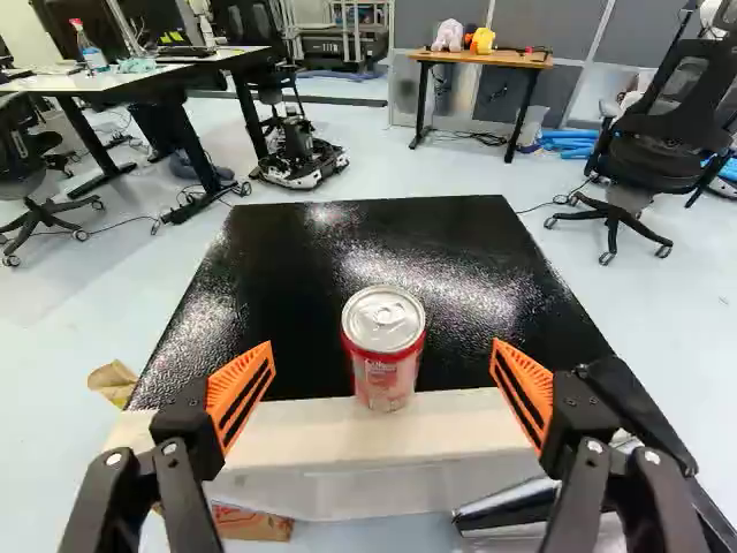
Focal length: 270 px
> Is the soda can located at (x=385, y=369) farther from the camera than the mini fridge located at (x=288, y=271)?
No
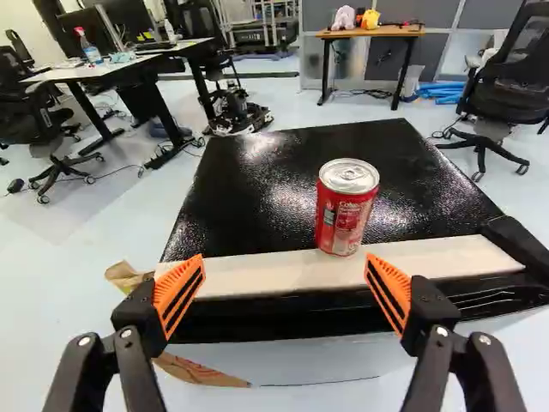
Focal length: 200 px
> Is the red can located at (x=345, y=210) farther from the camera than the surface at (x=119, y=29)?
No
